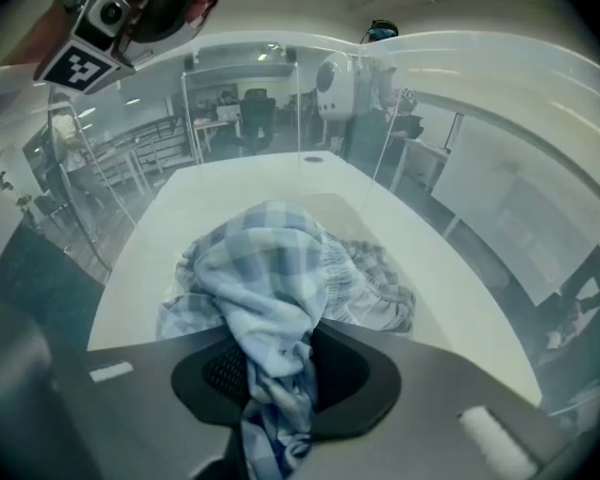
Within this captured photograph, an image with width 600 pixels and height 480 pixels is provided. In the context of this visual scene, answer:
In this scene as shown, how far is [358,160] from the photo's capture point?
49.2 cm

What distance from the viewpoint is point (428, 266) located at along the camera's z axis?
23.7cm

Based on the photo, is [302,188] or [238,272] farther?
[302,188]

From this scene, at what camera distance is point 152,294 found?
169mm

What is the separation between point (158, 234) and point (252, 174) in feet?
0.942

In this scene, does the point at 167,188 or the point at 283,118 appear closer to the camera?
the point at 167,188

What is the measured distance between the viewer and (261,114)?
454 mm

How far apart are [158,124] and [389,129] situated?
2.331 ft

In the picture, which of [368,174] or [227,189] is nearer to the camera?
[227,189]

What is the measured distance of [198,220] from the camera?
280 mm

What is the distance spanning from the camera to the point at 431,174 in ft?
1.016

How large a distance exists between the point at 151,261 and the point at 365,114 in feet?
2.204

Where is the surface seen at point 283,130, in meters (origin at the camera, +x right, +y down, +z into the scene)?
(-0.055, -0.397, 0.513)

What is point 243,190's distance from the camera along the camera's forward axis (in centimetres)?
36.2

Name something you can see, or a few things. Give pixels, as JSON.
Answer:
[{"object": "cloth", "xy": [268, 271]}]

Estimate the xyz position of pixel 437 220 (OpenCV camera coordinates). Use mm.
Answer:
(319, -44, 312)

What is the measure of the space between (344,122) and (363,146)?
16.0cm

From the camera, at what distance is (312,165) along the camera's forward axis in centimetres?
48.4
